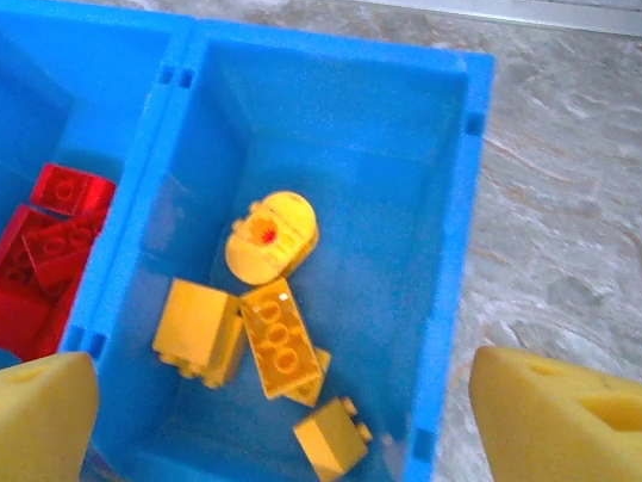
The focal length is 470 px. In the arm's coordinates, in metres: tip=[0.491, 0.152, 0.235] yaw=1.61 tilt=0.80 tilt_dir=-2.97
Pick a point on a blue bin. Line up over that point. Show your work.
Blue bin: pixel (207, 117)
Spot straight below the gripper: (329, 368)
Error right in the image ≈ -0.058 m
Error up in the image ≈ 0.133 m
Image right, in the arm's axes = (cos(yaw), sin(yaw)) = (cos(1.61), sin(1.61)) = (-0.039, 0.999)
Image up, in the arm's axes = (-sin(yaw), cos(yaw)) = (-0.999, -0.039)
Move = error right × image right + error up × image up = -0.058 × (-0.039, 0.999) + 0.133 × (-0.999, -0.039) = (-0.131, -0.063) m
New position = tip + move = (0.491, 0.152) + (-0.131, -0.063) = (0.360, 0.089) m
Length of the move = √((-0.131)² + (-0.063)²) = 0.145 m
Already lined up (within 0.02 m)? 0.145 ≥ 0.02, so no
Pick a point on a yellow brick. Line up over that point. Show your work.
Yellow brick: pixel (281, 345)
Spot straight below the gripper: (329, 368)
Error right in the image ≈ -0.025 m
Error up in the image ≈ 0.012 m
Image right, in the arm's axes = (cos(yaw), sin(yaw)) = (cos(1.61), sin(1.61)) = (-0.039, 0.999)
Image up, in the arm's axes = (-sin(yaw), cos(yaw)) = (-0.999, -0.039)
Move = error right × image right + error up × image up = -0.025 × (-0.039, 0.999) + 0.012 × (-0.999, -0.039) = (-0.011, -0.025) m
New position = tip + move = (0.491, 0.152) + (-0.011, -0.025) = (0.480, 0.127) m
Length of the move = √((-0.011)² + (-0.025)²) = 0.027 m
Already lined up (within 0.02 m)? 0.027 ≥ 0.02, so no
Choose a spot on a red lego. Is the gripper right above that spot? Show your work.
Red lego: pixel (72, 192)
Spot straight below the gripper: (329, 368)
Error right in the image ≈ -0.173 m
Error up in the image ≈ 0.119 m
Image right, in the arm's axes = (cos(yaw), sin(yaw)) = (cos(1.61), sin(1.61)) = (-0.039, 0.999)
Image up, in the arm's axes = (-sin(yaw), cos(yaw)) = (-0.999, -0.039)
Move = error right × image right + error up × image up = -0.173 × (-0.039, 0.999) + 0.119 × (-0.999, -0.039) = (-0.112, -0.177) m
New position = tip + move = (0.491, 0.152) + (-0.112, -0.177) = (0.379, -0.025) m
Length of the move = √((-0.112)² + (-0.177)²) = 0.209 m
Lined up (within 0.02 m)? 0.209 ≥ 0.02, so no
